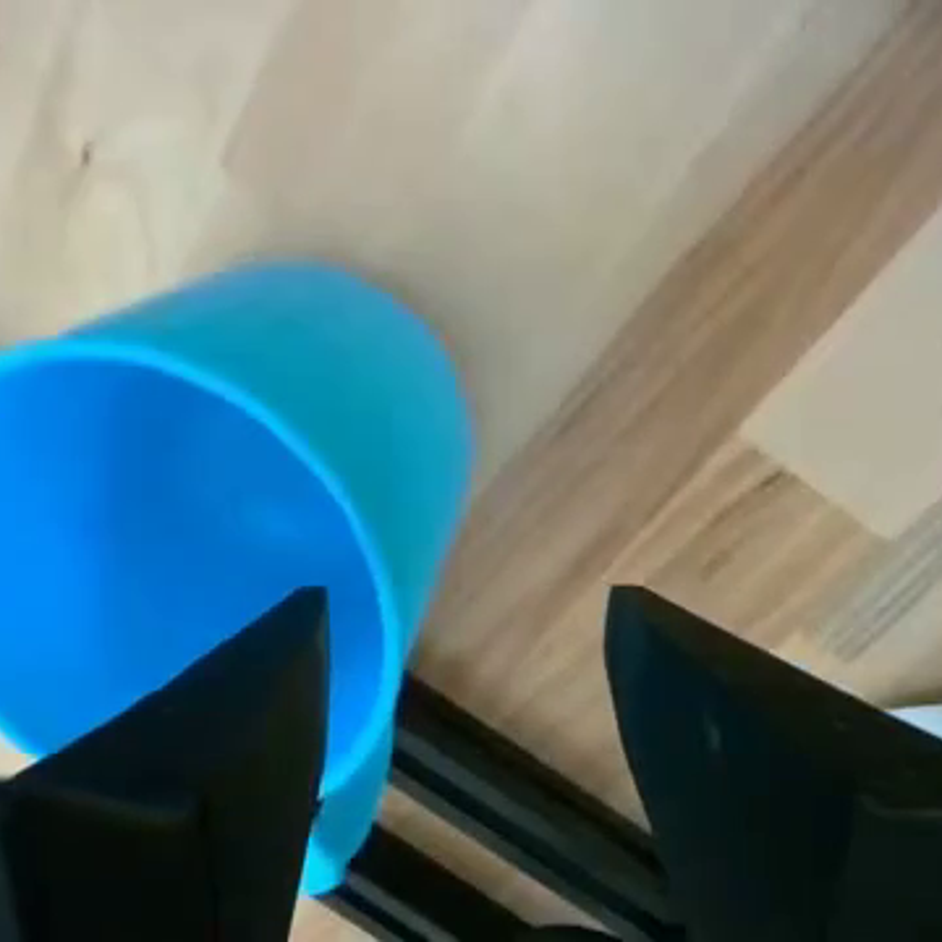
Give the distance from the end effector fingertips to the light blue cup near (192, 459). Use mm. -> 112
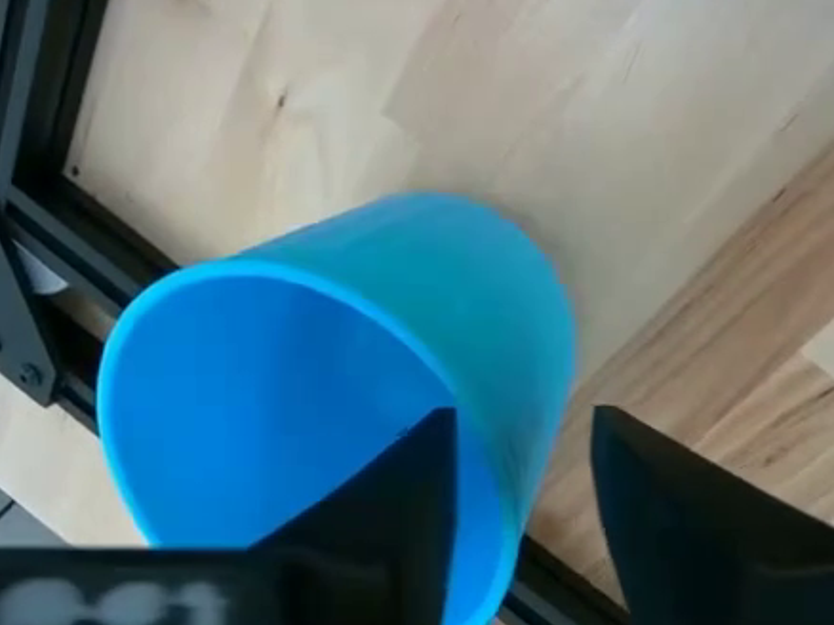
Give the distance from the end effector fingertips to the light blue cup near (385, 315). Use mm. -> 36
